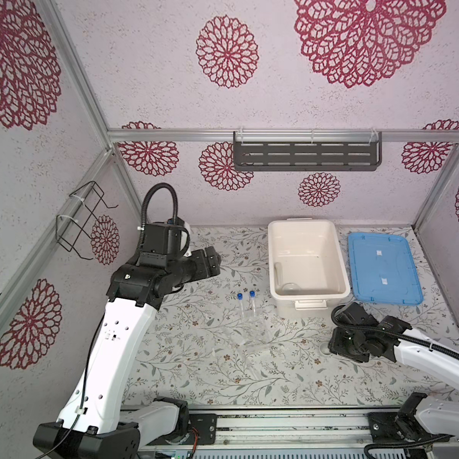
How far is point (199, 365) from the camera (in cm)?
86.4
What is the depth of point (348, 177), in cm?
110.3
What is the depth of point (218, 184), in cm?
112.0
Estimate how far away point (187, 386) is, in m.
0.830
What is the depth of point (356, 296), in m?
1.010
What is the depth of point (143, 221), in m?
0.510
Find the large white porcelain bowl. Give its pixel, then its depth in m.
(290, 288), 1.019 m
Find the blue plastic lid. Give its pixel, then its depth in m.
(384, 270), 1.099 m
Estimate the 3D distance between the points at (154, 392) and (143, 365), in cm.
9.2
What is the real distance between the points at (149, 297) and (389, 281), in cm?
87.5
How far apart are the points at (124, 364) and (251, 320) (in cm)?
56.1
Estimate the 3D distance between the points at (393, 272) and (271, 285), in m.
0.518
